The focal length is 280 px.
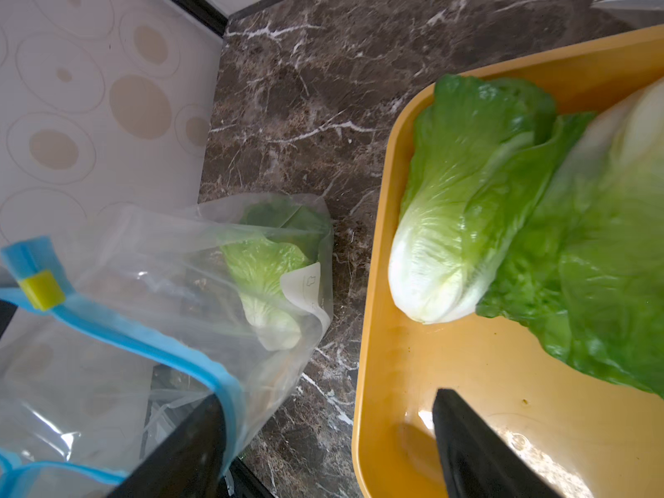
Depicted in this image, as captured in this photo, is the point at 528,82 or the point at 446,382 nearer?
the point at 528,82

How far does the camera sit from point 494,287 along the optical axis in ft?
0.629

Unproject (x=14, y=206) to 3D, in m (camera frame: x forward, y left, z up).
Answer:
(0.430, 0.494, 0.062)

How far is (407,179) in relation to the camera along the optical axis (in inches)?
10.39

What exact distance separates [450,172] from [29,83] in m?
0.616

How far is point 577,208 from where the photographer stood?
16.8 cm

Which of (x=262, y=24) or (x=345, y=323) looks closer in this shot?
(x=345, y=323)

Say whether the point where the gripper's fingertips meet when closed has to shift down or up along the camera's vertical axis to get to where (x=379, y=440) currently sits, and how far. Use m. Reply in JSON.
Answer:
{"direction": "down", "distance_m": 0.124}

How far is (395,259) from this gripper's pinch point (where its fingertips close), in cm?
14.6

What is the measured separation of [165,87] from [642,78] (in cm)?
69.1

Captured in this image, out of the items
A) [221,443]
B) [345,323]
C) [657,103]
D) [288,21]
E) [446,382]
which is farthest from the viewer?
[288,21]

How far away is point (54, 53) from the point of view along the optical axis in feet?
1.420

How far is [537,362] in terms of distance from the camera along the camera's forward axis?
235 millimetres

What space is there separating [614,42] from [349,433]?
1.312ft

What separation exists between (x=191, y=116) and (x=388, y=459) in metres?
0.678

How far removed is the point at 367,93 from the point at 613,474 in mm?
405

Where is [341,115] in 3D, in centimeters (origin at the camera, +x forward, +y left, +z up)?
(37.5, -1.3, 16.8)

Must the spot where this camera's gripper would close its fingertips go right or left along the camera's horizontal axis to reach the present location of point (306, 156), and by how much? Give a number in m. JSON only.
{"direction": "left", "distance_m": 0.038}

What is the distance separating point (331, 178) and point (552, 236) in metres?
0.261

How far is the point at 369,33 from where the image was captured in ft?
1.167

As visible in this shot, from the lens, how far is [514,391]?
0.242 metres

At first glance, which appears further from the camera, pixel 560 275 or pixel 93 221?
pixel 93 221

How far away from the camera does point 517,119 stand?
0.159 meters

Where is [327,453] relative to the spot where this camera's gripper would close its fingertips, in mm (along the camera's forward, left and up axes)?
(262, 6, -194)

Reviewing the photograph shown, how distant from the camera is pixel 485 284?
0.207 m

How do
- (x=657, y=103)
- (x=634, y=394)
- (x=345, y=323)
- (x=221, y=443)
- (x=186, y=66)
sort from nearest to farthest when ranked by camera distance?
(x=221, y=443) → (x=657, y=103) → (x=634, y=394) → (x=345, y=323) → (x=186, y=66)

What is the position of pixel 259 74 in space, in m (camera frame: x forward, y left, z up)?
(0.485, 0.127, 0.286)
